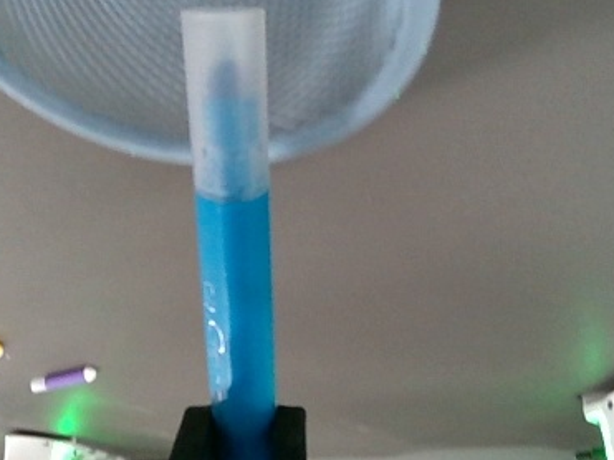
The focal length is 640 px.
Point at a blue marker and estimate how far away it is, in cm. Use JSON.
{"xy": [225, 63], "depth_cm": 11.4}
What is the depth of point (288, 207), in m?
0.357
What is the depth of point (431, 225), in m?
0.359
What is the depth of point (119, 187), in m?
0.359
